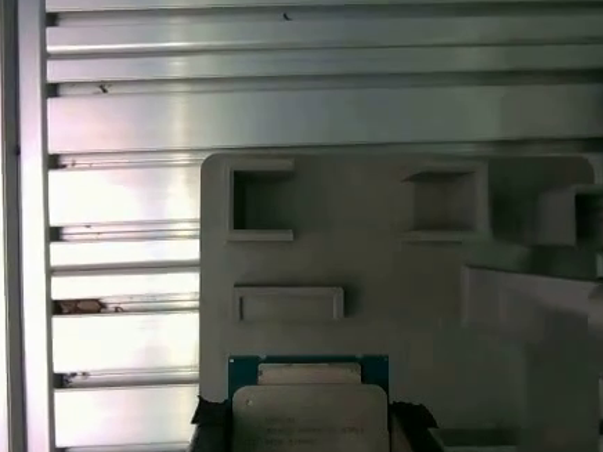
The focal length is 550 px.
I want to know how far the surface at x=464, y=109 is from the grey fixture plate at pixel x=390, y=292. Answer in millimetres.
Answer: Approximately 110 mm.
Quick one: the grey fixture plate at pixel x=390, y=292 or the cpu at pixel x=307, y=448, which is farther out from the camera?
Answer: The grey fixture plate sits farther back.
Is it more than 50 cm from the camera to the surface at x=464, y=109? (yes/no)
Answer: no
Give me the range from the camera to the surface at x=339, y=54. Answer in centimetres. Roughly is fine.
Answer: That's 30 cm.
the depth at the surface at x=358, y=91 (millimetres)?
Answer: 304 mm or so.
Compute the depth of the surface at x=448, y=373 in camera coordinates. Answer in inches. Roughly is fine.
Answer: 12 in or so.
